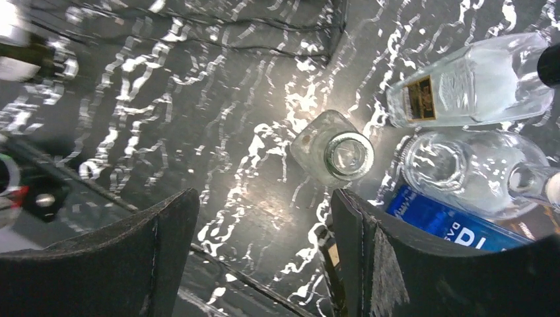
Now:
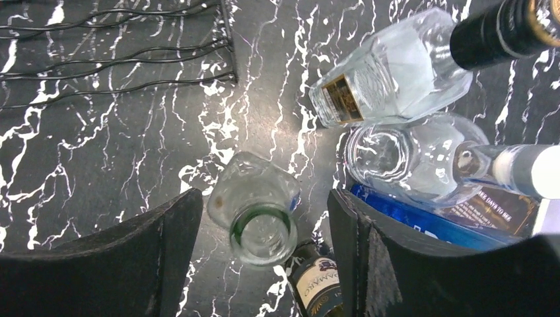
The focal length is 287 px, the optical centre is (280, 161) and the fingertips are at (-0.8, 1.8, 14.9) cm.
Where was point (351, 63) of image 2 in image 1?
[440, 67]
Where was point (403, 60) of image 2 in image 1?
[491, 71]
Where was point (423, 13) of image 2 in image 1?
[522, 35]
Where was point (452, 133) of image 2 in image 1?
[512, 151]
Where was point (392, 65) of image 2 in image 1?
[478, 73]
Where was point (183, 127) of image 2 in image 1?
[270, 91]
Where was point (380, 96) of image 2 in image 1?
[459, 98]
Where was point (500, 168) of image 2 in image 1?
[553, 188]
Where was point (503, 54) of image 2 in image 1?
out of view
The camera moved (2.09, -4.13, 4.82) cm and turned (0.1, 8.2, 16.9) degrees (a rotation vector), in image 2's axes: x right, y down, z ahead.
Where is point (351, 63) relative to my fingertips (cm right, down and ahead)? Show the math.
Same point in image 1: (440, 67)
Lens distortion: small, but the parallax is too slight for a reliable depth
Depth ~ 22.9 cm
Right of the camera = (x - centre x) * depth / focal length = (351 - 280) * 22.9 / 287 = 5.7 cm
Down from the camera = (y - centre y) * depth / focal length = (63 - 161) * 22.9 / 287 = -7.8 cm
Offset = (right, down, depth) - fingertips = (5.7, -7.8, 22.9) - (-0.8, 1.8, 14.9) = (6.5, -9.6, 8.0) cm
Between the fingers? no
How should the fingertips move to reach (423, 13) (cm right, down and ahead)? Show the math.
Same point in image 1: (522, 35)
Lens distortion: small, but the parallax is too slight for a reliable depth
Depth ~ 18.5 cm
Right of the camera ~ 9.3 cm
Down from the camera ~ -9.7 cm
Offset = (right, down, depth) - fingertips = (9.3, -9.7, 18.5) - (-0.8, 1.8, 14.9) = (10.1, -11.5, 3.6) cm
Between the fingers? no
